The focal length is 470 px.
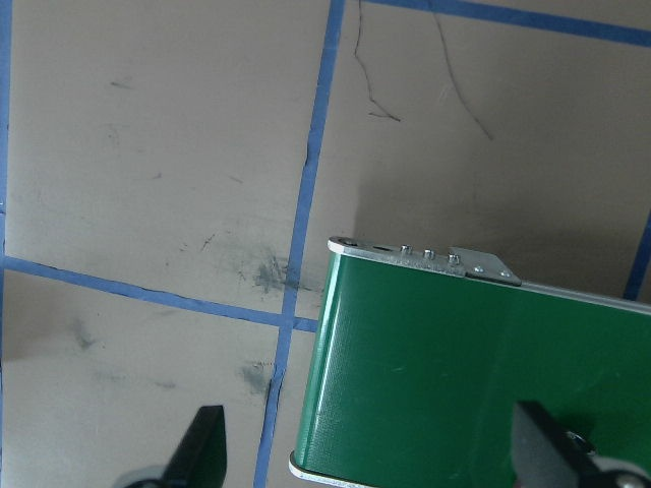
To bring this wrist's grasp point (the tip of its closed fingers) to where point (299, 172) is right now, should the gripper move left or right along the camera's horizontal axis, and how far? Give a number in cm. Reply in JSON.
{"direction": "left", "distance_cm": 3.4}

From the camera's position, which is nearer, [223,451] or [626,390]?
[223,451]

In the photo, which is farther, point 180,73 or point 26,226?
point 26,226

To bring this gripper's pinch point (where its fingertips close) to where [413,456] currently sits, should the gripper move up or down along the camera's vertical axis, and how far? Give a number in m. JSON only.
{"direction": "down", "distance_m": 0.078}

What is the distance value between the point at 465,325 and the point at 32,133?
347 millimetres

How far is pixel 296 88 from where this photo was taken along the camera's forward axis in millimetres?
334

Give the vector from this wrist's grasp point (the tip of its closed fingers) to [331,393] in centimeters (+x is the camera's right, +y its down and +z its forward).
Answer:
(-1.1, 3.7, 13.6)

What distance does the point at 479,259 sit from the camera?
313 mm

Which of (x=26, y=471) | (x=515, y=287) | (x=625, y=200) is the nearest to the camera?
(x=515, y=287)

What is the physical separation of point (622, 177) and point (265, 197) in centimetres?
25.1

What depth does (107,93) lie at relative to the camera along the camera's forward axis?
348 mm

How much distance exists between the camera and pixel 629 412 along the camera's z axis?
282mm

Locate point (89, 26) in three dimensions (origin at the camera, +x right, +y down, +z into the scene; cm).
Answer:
(-17.5, -15.7, 34.0)

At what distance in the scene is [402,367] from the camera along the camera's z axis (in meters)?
0.289

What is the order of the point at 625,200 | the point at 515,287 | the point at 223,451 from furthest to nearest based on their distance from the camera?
the point at 625,200, the point at 515,287, the point at 223,451

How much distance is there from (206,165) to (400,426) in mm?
228

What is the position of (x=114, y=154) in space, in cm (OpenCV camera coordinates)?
(-16.4, -6.8, 35.7)

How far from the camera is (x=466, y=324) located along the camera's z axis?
0.280 metres

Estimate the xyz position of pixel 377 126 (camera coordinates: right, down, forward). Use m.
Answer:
(0.034, -0.083, 0.333)

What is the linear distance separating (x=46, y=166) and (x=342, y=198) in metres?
0.232

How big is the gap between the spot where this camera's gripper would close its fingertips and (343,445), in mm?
160

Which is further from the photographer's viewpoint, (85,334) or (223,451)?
(85,334)

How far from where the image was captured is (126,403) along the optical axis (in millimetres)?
399

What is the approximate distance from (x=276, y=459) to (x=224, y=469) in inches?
10.78

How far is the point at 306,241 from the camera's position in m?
0.355

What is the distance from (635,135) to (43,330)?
477 millimetres

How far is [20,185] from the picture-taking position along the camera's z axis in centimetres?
37.0
